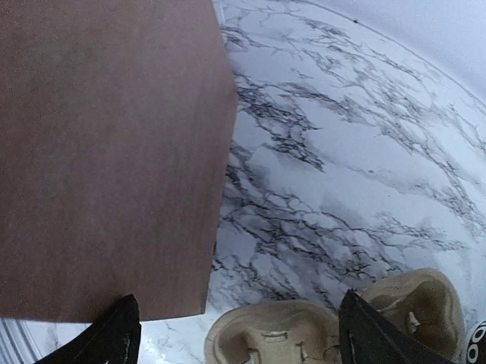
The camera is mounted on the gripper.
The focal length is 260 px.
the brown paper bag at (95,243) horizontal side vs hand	left
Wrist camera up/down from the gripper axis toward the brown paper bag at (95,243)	up
